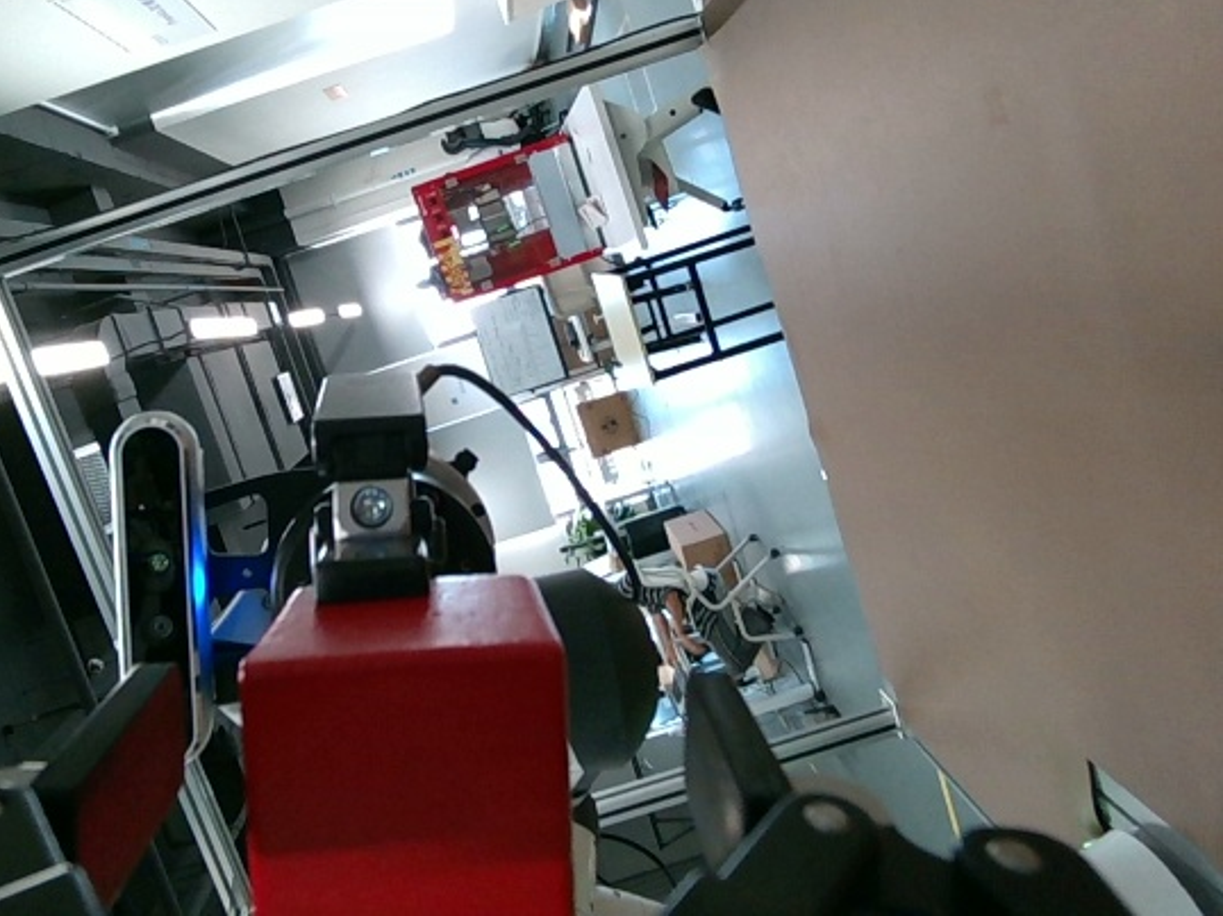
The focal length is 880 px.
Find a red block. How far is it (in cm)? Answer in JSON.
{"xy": [401, 721], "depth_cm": 14.9}
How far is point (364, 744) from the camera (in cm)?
14.9
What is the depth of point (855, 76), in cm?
91.4
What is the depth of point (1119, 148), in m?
0.579
